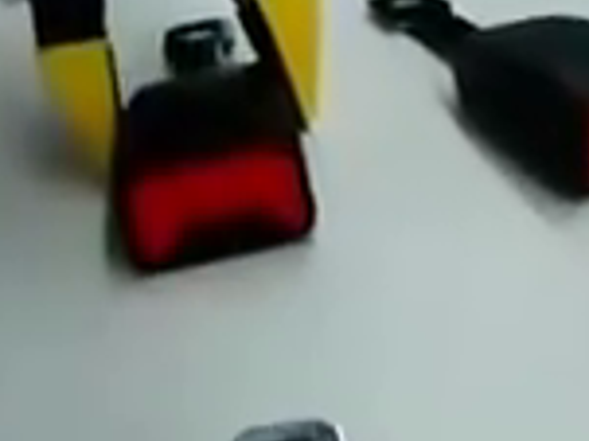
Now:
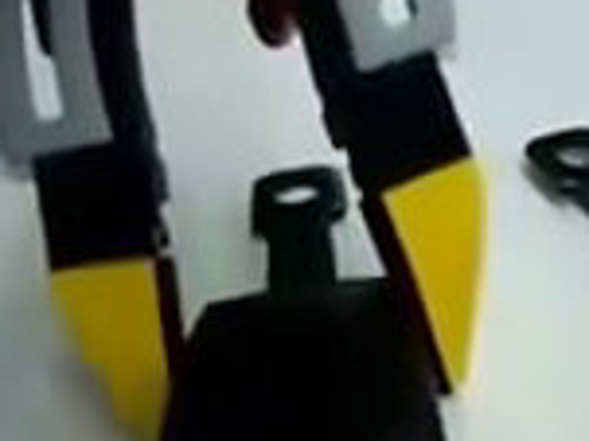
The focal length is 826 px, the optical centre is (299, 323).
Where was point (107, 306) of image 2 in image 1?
[76, 78]
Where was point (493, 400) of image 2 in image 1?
[333, 137]
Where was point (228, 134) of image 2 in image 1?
out of view
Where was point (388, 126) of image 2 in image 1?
out of view
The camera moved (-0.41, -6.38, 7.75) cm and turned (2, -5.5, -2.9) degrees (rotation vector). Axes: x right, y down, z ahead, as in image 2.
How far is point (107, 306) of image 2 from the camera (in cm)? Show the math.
In image 1: (76, 78)
Lens distortion: too large to triangulate
Estimated depth ≈ 15.5 cm
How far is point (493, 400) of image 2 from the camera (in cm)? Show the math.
In image 1: (333, 137)
Lens distortion: small
Without the rotation = (333, 137) rotated by (-2, 5.5, 2.9) degrees = (421, 169)
Parallax in y = 169 − 400 = -231 px
Pixels from centre = 169 − 323 = -154 px
Depth = (focal length × move down − pixels from centre × move ahead) / parallax = (826 × (-6.38) − (-154) × 7.75) / (-231) = (-5269.88 − (-1193.5)) / (-231) = -4076.38 / (-231) = 17.6 cm
